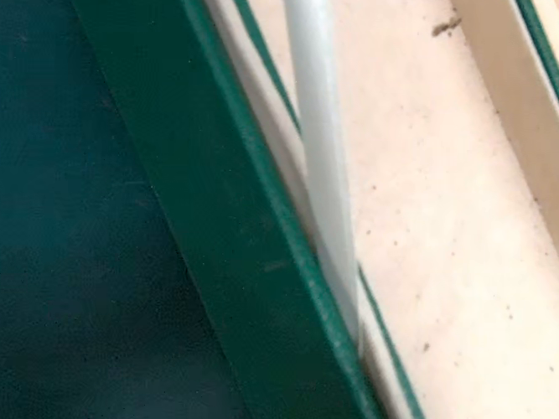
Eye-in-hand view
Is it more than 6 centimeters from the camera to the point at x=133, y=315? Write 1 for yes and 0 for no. 1
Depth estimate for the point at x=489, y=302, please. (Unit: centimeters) 11.2 centimeters
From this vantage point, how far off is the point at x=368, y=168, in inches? 4.4 inches
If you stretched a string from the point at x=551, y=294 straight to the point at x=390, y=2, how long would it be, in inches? 2.8 inches
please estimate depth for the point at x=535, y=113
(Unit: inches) 4.6 inches
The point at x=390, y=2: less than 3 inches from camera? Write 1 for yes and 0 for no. 0
